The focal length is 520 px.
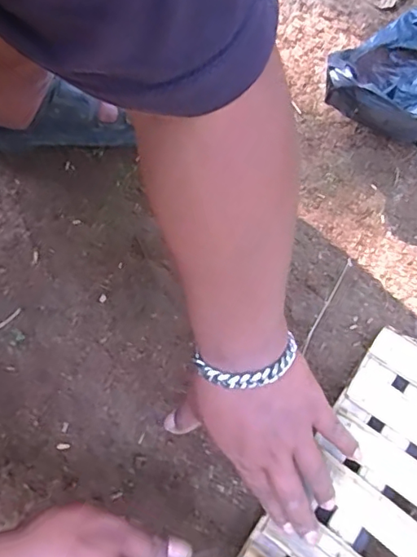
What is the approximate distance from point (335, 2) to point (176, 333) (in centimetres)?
42.7

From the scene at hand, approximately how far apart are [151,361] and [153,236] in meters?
0.126

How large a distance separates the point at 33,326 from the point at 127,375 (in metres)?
0.110

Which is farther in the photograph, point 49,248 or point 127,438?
point 49,248

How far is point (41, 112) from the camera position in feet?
1.726

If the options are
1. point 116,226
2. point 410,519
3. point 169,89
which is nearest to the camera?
point 169,89

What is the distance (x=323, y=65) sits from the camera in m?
0.562

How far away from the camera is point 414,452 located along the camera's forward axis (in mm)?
447

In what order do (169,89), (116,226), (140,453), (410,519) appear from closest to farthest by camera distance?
1. (169,89)
2. (410,519)
3. (140,453)
4. (116,226)

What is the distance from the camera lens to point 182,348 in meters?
0.527

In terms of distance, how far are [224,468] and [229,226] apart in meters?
0.308

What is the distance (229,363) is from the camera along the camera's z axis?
0.371 meters

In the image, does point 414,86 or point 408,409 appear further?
point 414,86

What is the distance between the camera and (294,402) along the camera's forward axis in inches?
15.83

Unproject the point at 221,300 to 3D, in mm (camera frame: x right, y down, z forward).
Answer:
(9, 11, 325)

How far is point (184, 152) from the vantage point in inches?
9.45

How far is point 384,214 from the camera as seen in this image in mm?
522

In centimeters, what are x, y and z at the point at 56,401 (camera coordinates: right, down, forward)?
(-13.9, 11.0, 53.9)

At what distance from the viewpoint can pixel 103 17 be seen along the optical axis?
171 mm

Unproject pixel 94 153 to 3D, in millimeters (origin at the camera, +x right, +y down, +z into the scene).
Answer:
(-126, -143, 592)

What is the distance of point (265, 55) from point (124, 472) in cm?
41.4

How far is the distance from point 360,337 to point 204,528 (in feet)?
0.708
